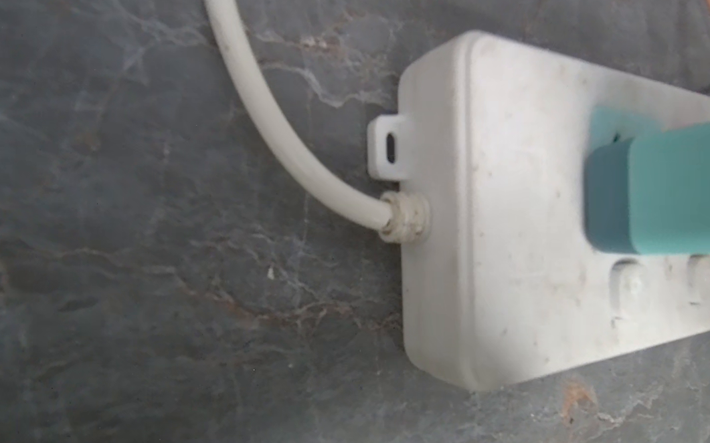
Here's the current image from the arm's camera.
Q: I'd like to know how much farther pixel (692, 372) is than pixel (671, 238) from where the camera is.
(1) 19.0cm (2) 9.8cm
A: 2
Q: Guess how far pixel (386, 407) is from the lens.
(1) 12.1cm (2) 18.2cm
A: 1
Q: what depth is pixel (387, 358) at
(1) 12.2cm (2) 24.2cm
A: 1
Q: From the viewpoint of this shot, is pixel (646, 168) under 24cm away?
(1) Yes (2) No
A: 1
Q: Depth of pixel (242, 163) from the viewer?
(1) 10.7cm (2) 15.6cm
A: 1
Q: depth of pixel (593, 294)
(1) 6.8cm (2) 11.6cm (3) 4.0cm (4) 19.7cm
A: 2
